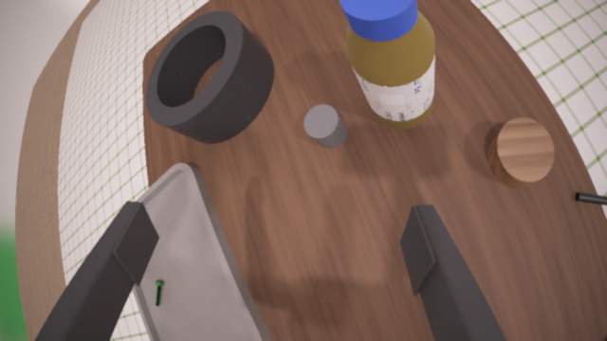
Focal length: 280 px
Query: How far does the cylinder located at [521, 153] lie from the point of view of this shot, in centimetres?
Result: 12.2 centimetres
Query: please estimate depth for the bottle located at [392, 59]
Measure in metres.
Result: 0.108 metres
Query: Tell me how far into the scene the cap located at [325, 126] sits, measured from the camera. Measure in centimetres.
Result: 17.2 centimetres
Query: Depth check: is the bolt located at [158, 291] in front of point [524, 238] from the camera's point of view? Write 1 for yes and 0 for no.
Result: 0
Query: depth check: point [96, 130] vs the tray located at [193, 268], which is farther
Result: Point [96, 130]
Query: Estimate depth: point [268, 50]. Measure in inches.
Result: 9.3 inches
